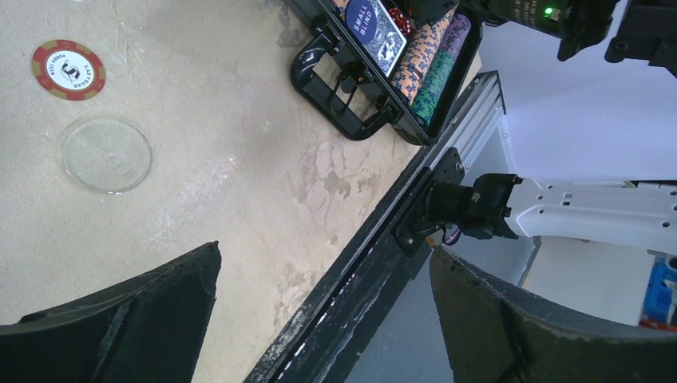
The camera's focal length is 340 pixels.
Is the loose chip at column 69, row 69 less than 180 mm from where the fingers end? (Y/N)
N
